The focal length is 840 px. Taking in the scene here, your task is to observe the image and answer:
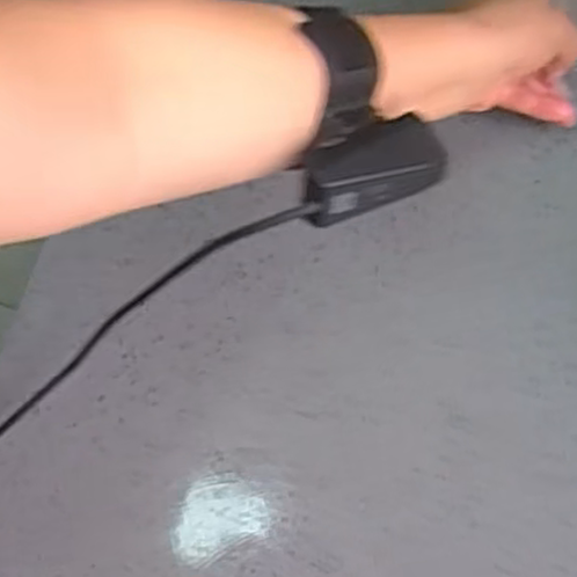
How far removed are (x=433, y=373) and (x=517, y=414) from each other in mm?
55

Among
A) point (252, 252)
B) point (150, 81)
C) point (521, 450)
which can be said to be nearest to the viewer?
point (150, 81)

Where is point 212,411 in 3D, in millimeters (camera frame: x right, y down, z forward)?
(-45, 76, 509)

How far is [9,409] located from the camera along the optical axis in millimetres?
502

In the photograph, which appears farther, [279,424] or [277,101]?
[279,424]

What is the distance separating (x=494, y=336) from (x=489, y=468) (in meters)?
0.081

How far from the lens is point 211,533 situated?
485 mm

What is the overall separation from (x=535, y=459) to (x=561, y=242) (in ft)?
0.461

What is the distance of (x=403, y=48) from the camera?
16.75 inches

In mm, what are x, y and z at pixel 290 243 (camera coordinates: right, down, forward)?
(2, -27, 536)

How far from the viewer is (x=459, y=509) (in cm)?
47.8

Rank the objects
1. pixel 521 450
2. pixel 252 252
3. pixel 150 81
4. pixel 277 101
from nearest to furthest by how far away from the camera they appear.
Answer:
pixel 150 81
pixel 277 101
pixel 521 450
pixel 252 252

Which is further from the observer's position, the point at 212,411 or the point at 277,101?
the point at 212,411

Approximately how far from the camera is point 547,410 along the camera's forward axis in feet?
1.611

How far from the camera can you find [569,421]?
488mm

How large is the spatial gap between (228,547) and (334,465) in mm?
78

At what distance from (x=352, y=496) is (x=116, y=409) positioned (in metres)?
0.151

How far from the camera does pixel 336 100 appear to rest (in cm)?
39.3

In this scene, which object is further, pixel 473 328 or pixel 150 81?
pixel 473 328

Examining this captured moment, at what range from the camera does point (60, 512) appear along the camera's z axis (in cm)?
49.0

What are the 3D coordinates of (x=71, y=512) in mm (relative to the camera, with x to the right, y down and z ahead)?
(-126, 132, 490)

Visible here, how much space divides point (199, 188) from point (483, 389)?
8.72 inches

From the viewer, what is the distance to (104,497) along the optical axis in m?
0.493
